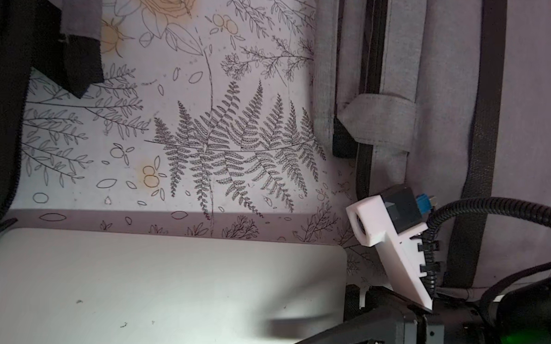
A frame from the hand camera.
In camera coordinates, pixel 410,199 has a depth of 20 cm.
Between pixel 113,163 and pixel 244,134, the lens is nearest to pixel 113,163.
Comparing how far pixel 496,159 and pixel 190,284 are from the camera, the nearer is pixel 190,284.
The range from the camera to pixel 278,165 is 26 cm.
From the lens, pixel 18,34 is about 18 cm away.
